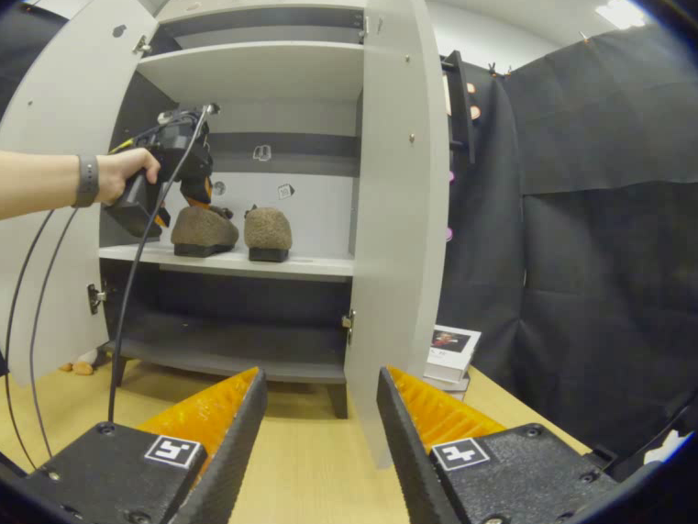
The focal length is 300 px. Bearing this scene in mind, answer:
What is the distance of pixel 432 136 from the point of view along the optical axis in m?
0.177

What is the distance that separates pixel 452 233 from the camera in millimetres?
1019

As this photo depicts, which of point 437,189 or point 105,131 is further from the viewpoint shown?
point 105,131

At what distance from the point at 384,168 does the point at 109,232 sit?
0.510 m

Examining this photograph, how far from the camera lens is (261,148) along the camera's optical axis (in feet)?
2.124

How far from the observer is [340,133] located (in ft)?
2.166

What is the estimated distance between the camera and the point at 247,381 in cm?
12.6

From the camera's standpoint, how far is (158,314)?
0.575m

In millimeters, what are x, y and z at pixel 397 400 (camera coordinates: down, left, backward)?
(66, -22, -111)

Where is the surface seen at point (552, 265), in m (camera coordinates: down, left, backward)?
(0.018, -0.761, -0.903)

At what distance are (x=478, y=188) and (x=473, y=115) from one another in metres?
0.351

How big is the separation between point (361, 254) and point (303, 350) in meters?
0.249

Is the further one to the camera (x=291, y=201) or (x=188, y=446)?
(x=291, y=201)

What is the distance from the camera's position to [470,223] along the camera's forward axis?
1018 mm

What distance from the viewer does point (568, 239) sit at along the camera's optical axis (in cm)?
83.3

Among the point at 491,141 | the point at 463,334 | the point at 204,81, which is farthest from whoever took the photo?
the point at 491,141

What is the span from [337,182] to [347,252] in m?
0.194

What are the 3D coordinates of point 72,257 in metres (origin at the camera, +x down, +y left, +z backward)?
(-0.006, 0.430, -0.306)

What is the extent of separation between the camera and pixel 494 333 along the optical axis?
106.7 cm

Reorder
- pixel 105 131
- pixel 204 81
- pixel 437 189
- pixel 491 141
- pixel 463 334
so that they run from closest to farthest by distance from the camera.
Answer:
pixel 437 189
pixel 105 131
pixel 204 81
pixel 463 334
pixel 491 141

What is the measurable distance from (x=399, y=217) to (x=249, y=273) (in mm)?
499

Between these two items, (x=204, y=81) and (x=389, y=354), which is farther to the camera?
(x=204, y=81)

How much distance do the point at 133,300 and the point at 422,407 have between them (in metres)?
0.637
